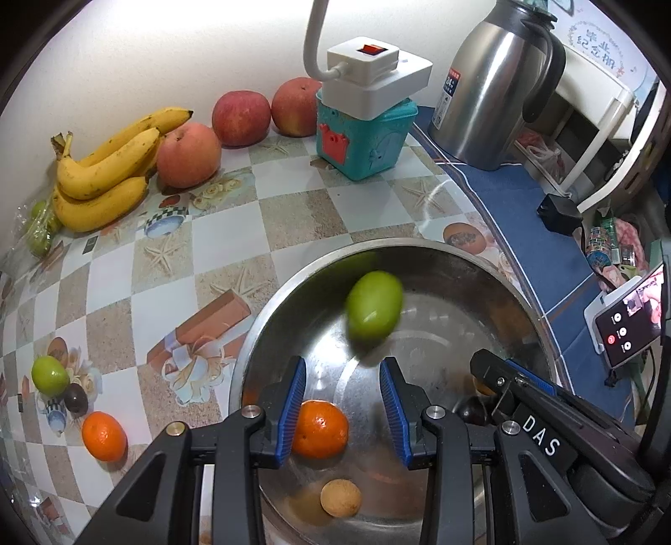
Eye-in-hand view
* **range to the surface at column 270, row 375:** 147 mm
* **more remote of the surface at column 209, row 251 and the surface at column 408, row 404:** The surface at column 209, row 251
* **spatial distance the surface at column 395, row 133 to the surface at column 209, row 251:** 198 mm
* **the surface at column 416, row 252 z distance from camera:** 180 mm
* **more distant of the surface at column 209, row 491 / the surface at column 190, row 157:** The surface at column 190, row 157
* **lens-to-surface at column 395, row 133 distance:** 203 mm
